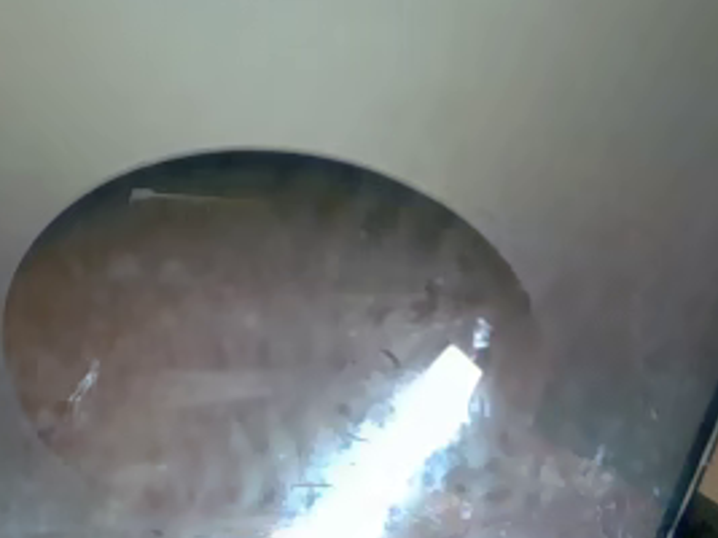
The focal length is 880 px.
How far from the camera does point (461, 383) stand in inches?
3.04

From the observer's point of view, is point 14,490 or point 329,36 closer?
point 329,36

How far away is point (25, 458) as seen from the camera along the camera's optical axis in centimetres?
8.0

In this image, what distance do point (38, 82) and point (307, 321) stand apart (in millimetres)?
29

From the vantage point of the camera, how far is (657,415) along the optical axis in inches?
3.09

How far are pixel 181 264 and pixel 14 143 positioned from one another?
0.016 meters

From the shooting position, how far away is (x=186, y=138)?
2.56 inches

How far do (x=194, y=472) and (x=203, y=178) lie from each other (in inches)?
1.19

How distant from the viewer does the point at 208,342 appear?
7.5 centimetres

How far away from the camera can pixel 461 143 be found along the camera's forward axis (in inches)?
2.58

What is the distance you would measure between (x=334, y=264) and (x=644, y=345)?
0.027m

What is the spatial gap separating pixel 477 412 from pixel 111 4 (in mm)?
46

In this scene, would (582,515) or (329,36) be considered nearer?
(329,36)

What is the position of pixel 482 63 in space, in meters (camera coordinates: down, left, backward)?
(-0.015, -0.009, -0.062)

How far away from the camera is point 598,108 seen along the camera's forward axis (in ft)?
0.210

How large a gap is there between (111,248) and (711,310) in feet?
0.161

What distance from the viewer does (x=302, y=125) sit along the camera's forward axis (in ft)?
0.212

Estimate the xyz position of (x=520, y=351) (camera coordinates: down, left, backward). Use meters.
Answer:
(0.007, -0.013, -0.076)

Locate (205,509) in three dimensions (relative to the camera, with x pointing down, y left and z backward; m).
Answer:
(0.023, 0.015, -0.084)

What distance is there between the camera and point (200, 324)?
0.243 feet
